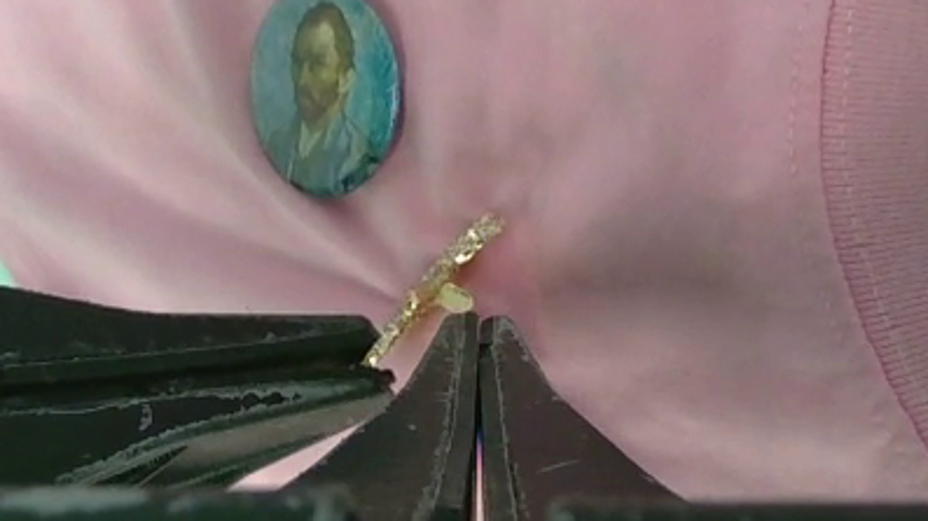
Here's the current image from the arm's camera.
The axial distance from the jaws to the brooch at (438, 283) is 2.2 cm.
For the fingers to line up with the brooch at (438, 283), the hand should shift 0.8 cm left.
